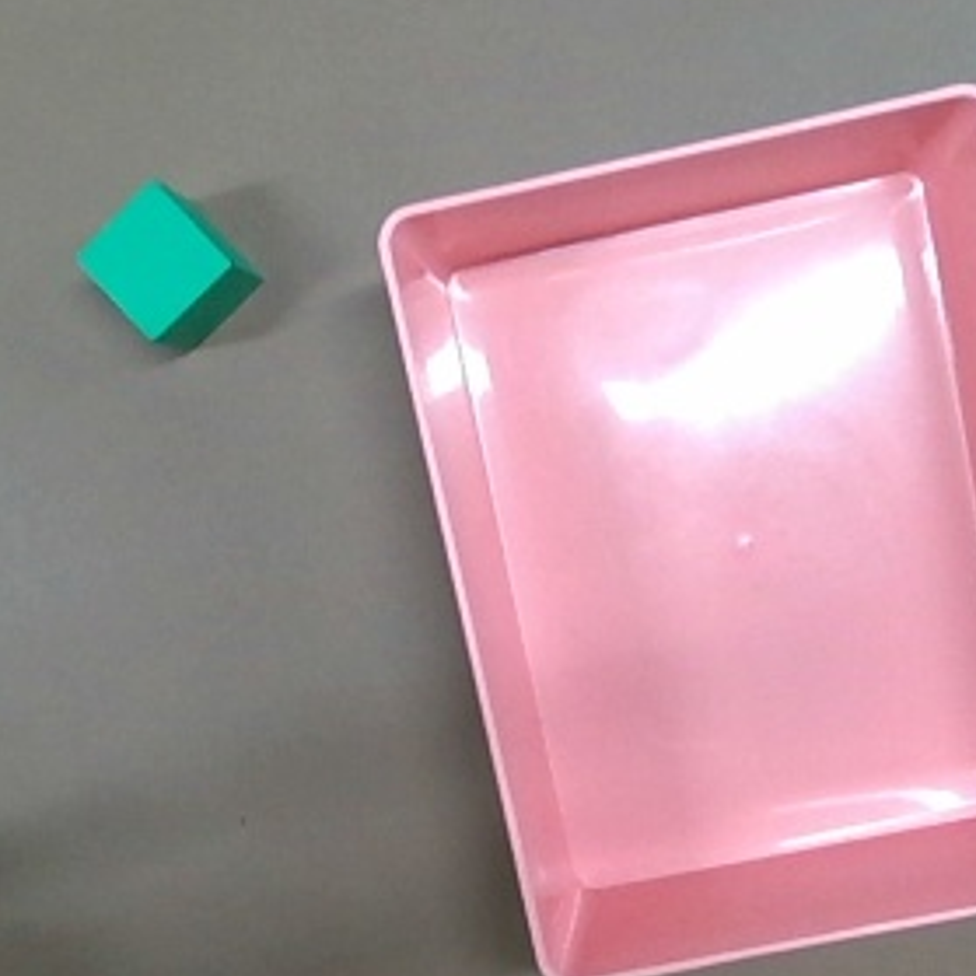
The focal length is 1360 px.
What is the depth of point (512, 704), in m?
0.600
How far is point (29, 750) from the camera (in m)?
0.658
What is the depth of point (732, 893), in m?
0.624
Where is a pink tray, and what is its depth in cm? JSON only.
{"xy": [729, 383], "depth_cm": 61.7}
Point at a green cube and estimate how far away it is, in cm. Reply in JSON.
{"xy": [162, 260], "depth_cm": 56.9}
